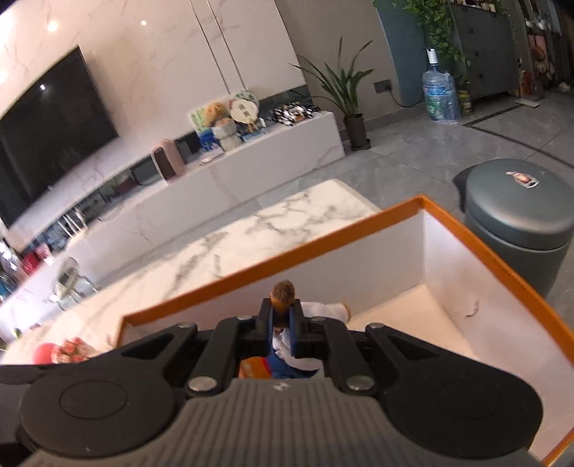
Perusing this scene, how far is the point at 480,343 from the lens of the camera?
0.569 feet

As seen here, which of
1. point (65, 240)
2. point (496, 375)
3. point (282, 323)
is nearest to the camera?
point (496, 375)

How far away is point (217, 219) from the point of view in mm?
1513

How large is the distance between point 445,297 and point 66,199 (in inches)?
80.27

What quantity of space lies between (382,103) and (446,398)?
217.8 centimetres

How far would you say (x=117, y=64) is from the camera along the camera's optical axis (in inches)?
43.57

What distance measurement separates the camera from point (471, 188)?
378 mm

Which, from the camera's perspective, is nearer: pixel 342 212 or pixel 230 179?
pixel 342 212

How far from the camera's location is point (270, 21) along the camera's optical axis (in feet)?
4.117

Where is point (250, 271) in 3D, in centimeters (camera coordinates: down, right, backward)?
(2.2, -2.5, -20.4)

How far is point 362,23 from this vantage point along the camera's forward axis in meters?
1.386

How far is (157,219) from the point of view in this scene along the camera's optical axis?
1.425 meters

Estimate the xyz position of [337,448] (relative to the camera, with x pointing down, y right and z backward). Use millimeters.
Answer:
(37, 10, -37)

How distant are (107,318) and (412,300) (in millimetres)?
502

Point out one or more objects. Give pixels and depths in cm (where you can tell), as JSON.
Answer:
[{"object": "box", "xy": [477, 248], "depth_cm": 15.0}, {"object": "grey round bin", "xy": [520, 216]}]

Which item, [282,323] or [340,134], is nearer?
[282,323]

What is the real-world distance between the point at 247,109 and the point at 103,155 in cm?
95.4

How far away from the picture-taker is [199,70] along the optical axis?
4.295 ft
